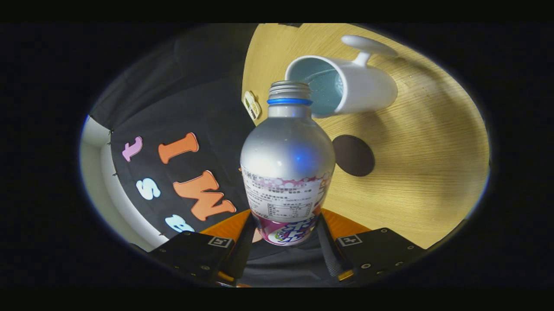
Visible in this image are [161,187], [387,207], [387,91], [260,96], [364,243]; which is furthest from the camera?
[161,187]

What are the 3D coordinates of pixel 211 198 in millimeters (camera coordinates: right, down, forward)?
(-343, 212, 630)

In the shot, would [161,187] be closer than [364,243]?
No

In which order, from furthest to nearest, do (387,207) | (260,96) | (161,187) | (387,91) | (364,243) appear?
(161,187), (260,96), (387,207), (387,91), (364,243)

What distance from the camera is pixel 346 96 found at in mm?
82

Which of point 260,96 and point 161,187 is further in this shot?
point 161,187

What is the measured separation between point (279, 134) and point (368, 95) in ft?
0.27

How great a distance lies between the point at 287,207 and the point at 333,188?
0.24 metres

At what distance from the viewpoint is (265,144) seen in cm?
7.8

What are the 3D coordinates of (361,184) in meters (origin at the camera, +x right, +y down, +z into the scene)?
(0.137, 0.045, 0.209)

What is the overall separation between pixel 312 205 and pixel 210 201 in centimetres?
68.5

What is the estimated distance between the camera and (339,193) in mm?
284

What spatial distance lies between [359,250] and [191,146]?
2.309 feet

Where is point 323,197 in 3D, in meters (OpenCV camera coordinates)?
(0.032, 0.030, 0.098)

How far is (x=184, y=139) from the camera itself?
1.826 ft

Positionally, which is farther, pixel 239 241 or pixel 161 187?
pixel 161 187

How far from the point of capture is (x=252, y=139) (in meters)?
0.09

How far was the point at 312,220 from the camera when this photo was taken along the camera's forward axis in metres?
0.11

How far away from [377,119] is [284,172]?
0.14m

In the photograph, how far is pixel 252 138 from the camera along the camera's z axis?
8.5cm

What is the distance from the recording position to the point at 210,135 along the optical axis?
0.60 metres

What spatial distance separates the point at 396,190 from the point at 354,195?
0.329 ft

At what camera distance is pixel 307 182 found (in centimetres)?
7.9
